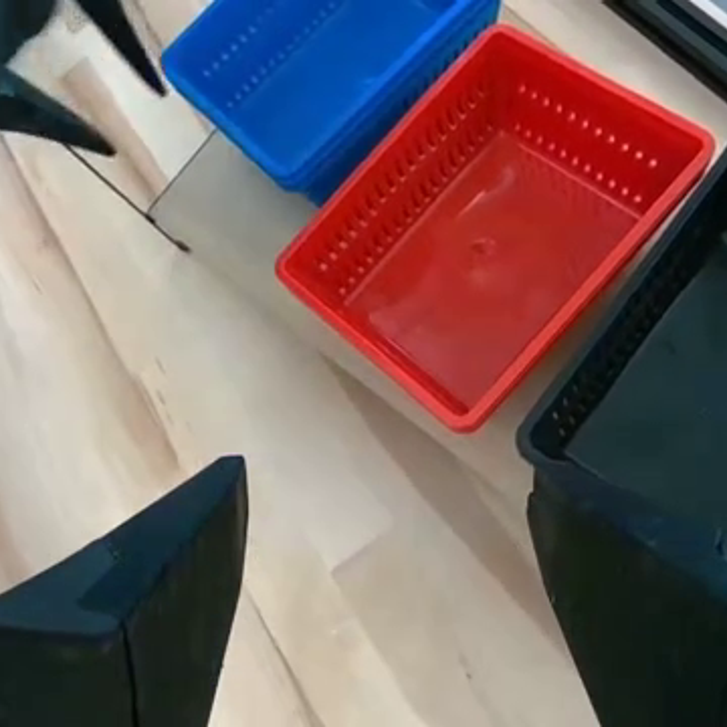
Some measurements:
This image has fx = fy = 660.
**Question:** I need to line up with the blue basket at pixel (305, 71). How far sideways?
**Answer:** left 30 millimeters

**Question:** I need to know whether the red basket at pixel (453, 259) is less than 100 millimeters from the hand's fingertips. Answer yes or no.
**Answer:** no

**Question:** How far away along the pointing direction is the blue basket at pixel (305, 71) from the gripper fingertips?
**Answer:** 342 millimeters

